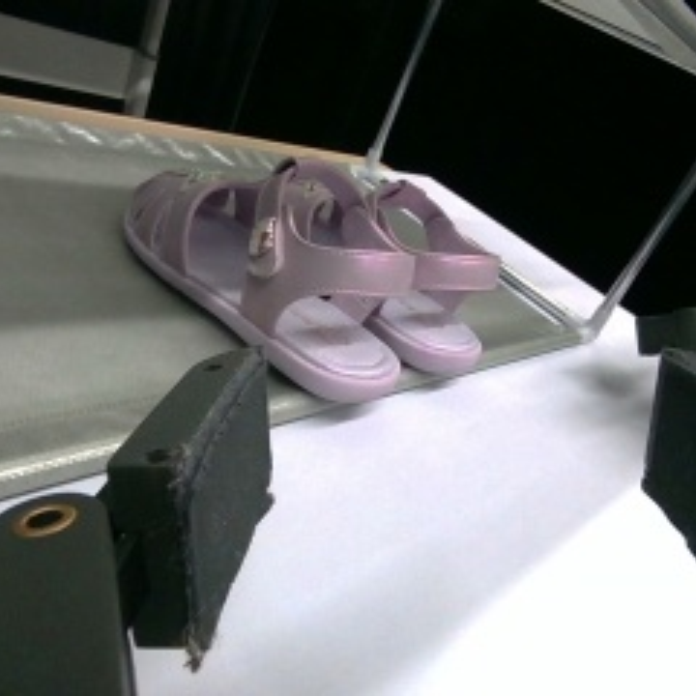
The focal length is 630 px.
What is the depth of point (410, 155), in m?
1.644
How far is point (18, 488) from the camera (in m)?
0.171
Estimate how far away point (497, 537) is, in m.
0.239
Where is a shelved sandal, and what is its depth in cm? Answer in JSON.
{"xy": [218, 233], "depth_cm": 32.2}
